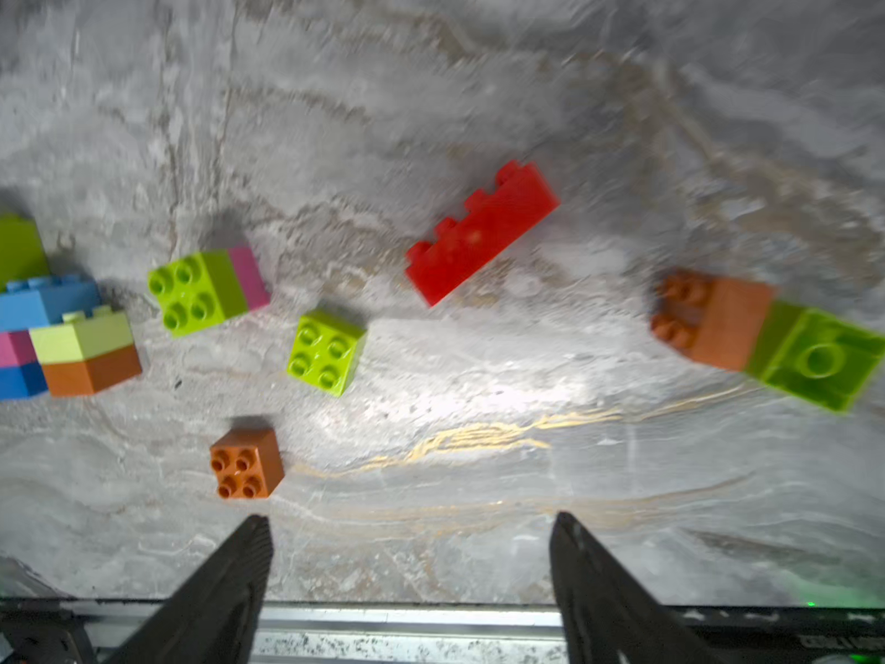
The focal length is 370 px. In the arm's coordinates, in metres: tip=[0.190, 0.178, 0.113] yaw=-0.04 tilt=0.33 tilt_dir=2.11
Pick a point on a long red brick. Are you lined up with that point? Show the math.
Long red brick: at (482, 233)
Going straight down, the gripper lands at: (452, 385)
Gap right in the image ≈ 0.012 m
Gap up in the image ≈ 0.073 m
Image right, in the arm's axes = (cos(yaw), sin(yaw)) = (cos(-0.04), sin(-0.04)) = (0.999, -0.040)
Image up, in the arm's axes = (-sin(yaw), cos(yaw)) = (0.040, 0.999)
Move = gap right × image right + gap up × image up = 0.012 × (0.999, -0.040) + 0.073 × (0.040, 0.999) = (0.015, 0.072) m
Goal = tip + move = (0.190, 0.178) + (0.015, 0.072) = (0.205, 0.250) m
Distance to move = √(0.015² + 0.072²) = 0.074 m
Lined up (within 0.02 m)? 0.074 ≥ 0.02, so no
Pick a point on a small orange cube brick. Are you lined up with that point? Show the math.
Small orange cube brick: at (246, 462)
Going straight down, the gripper lands at: (452, 385)
Gap right in the image ≈ -0.114 m
Gap up in the image ≈ -0.046 m
Image right, in the arm's axes = (cos(yaw), sin(yaw)) = (cos(-0.04), sin(-0.04)) = (0.999, -0.040)
Image up, in the arm's axes = (-sin(yaw), cos(yaw)) = (0.040, 0.999)
Move = gap right × image right + gap up × image up = -0.114 × (0.999, -0.040) + (-0.046) × (0.040, 0.999) = (-0.116, -0.041) m
Goal = tip + move = (0.190, 0.178) + (-0.116, -0.041) = (0.074, 0.137) m
Distance to move = √((-0.116)² + (-0.041)²) = 0.123 m
Lined up (within 0.02 m)? 0.123 ≥ 0.02, so no
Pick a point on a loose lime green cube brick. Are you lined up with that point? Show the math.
Loose lime green cube brick: at (325, 352)
Going straight down, the gripper lands at: (452, 385)
Gap right in the image ≈ -0.064 m
Gap up in the image ≈ 0.018 m
Image right, in the arm's axes = (cos(yaw), sin(yaw)) = (cos(-0.04), sin(-0.04)) = (0.999, -0.040)
Image up, in the arm's axes = (-sin(yaw), cos(yaw)) = (0.040, 0.999)
Move = gap right × image right + gap up × image up = -0.064 × (0.999, -0.040) + 0.018 × (0.040, 0.999) = (-0.063, 0.021) m
Goal = tip + move = (0.190, 0.178) + (-0.063, 0.021) = (0.127, 0.199) m
Distance to move = √((-0.063)² + 0.021²) = 0.066 m
Lined up (within 0.02 m)? 0.066 ≥ 0.02, so no
